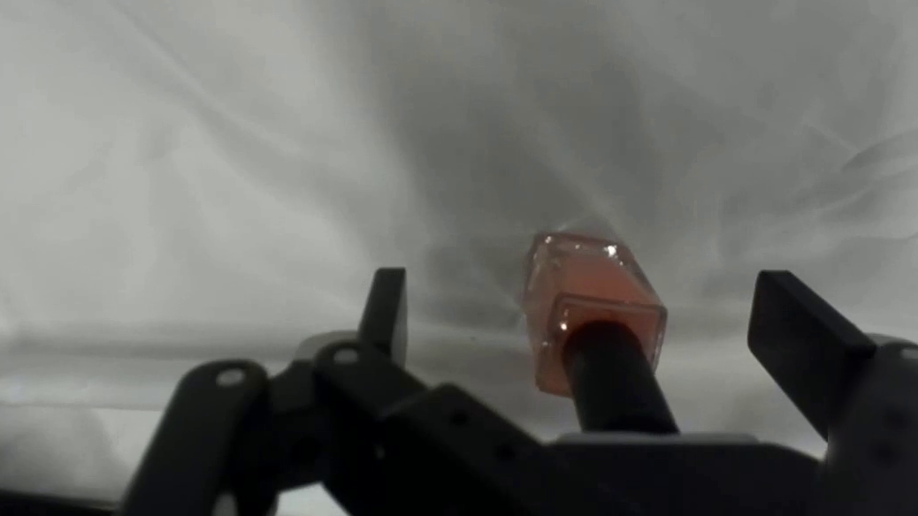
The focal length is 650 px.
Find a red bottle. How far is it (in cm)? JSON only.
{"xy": [587, 284], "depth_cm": 15.9}
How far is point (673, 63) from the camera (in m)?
0.172
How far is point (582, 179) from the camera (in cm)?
18.2
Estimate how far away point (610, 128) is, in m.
0.177
